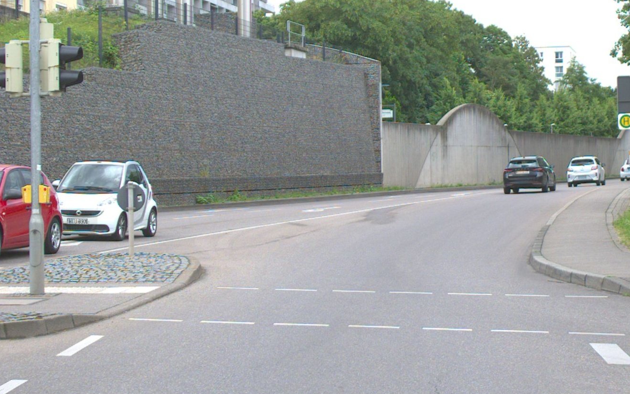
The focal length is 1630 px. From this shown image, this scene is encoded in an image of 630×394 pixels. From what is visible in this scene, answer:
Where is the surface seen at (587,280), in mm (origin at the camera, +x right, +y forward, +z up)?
(3529, 21007, -1069)

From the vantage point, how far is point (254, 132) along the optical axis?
199ft

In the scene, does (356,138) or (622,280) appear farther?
(356,138)

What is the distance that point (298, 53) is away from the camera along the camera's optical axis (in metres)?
66.5

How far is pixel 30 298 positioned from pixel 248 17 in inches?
2231

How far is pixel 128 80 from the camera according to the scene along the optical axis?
167ft

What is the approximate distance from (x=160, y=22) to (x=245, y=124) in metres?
6.06

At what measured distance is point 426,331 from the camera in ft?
49.2

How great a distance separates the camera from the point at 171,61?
2146 inches

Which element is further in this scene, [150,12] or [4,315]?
[150,12]

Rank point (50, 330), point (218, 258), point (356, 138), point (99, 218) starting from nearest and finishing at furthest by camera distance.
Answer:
point (50, 330) < point (218, 258) < point (99, 218) < point (356, 138)

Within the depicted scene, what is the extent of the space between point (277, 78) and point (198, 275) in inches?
1737

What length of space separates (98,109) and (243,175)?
35.7 ft

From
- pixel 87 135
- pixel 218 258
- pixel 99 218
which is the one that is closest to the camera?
pixel 218 258

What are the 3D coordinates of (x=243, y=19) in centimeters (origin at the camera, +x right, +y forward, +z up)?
(-324, 7335, 792)

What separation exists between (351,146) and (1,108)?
29740mm

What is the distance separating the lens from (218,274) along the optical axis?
2123 cm

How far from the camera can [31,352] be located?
12.9 metres

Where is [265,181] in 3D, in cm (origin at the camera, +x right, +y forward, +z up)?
(-184, 6064, 58)

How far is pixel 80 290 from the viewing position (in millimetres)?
18148

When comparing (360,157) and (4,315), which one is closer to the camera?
(4,315)

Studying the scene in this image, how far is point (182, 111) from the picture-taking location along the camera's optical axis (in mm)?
54648

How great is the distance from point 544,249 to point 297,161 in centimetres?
3688
